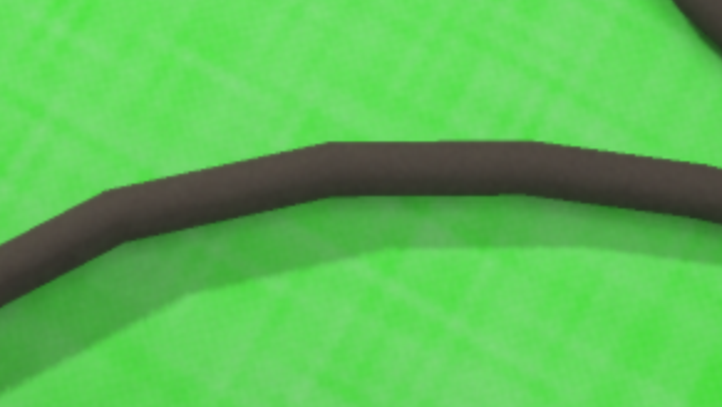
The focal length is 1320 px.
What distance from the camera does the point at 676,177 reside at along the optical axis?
0.416ft

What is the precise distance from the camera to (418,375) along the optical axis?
0.125 m

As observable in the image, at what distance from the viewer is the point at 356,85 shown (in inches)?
5.12

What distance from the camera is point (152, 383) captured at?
122 mm

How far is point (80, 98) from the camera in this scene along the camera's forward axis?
0.126 metres

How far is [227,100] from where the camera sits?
5.04 inches

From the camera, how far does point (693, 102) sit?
0.441 feet

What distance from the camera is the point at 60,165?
12.5cm

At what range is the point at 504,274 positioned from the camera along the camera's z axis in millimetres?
128
